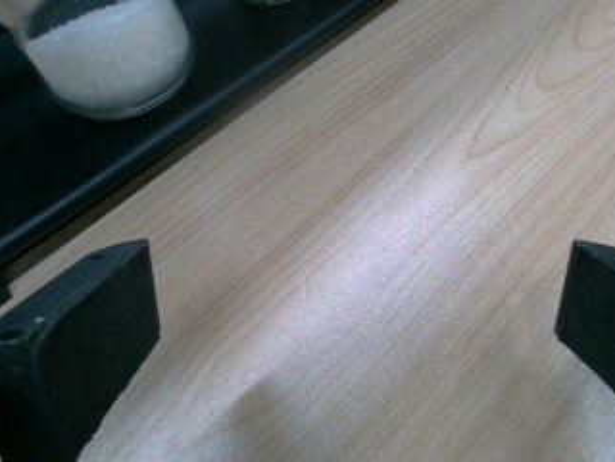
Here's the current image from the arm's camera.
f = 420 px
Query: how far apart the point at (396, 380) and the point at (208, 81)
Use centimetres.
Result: 14.5 centimetres
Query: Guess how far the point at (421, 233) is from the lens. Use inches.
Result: 5.1 inches
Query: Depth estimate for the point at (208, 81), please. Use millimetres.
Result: 183 millimetres
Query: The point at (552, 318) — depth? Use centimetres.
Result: 10.6 centimetres
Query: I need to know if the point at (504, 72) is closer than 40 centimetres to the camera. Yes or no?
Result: yes
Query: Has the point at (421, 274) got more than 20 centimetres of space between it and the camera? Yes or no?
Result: no
